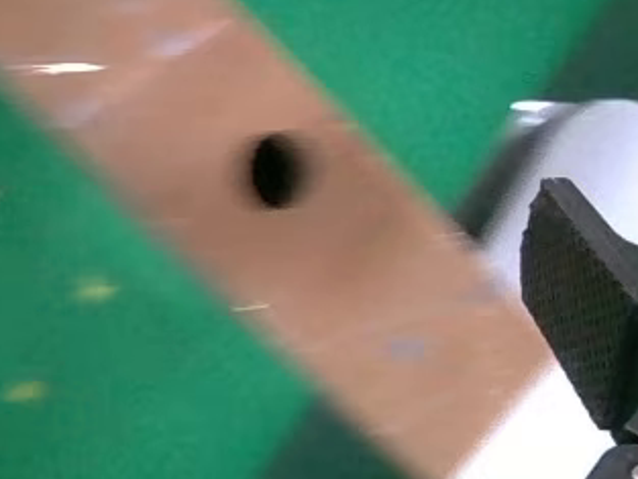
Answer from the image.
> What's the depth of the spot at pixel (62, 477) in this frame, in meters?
I'd say 0.478 m.
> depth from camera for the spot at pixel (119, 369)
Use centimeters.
Its depth is about 48.2 cm.
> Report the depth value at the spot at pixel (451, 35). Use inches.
It's about 20.6 in away.
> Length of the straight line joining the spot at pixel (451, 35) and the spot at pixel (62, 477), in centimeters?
Around 33.2 cm, point to point.
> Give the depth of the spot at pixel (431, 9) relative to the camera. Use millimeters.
513 mm.
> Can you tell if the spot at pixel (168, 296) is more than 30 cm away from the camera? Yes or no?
Yes
